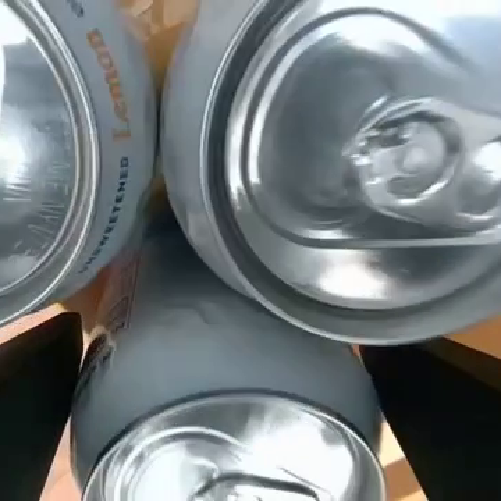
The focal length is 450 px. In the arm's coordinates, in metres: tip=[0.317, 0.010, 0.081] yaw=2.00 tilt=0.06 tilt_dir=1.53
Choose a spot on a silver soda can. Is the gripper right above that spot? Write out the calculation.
Silver soda can: pixel (224, 408)
Going straight down, the gripper lands at: (232, 333)
Error right in the image ~ -0.006 m
Error up in the image ~ 0.009 m (as if seen from straight overhead; perspective puts the point's pixel below the landing spot)
Image right, in the arm's axes = (cos(yaw), sin(yaw)) = (cos(2.00), sin(2.00)) = (-0.416, 0.909)
Image up, in the arm's axes = (-sin(yaw), cos(yaw)) = (-0.909, -0.416)
Move = error right * image right + error up * image up = -0.006 * (-0.416, 0.909) + 0.009 * (-0.909, -0.416) = (-0.006, -0.009) m
New position = tip + move = (0.317, 0.010) + (-0.006, -0.009) = (0.311, 0.001) m
Distance to move = sqrt((-0.006)**2 + (-0.009)**2) = 0.011 m
Lined up (within 0.02 m)? 0.011 < 0.02, so yes
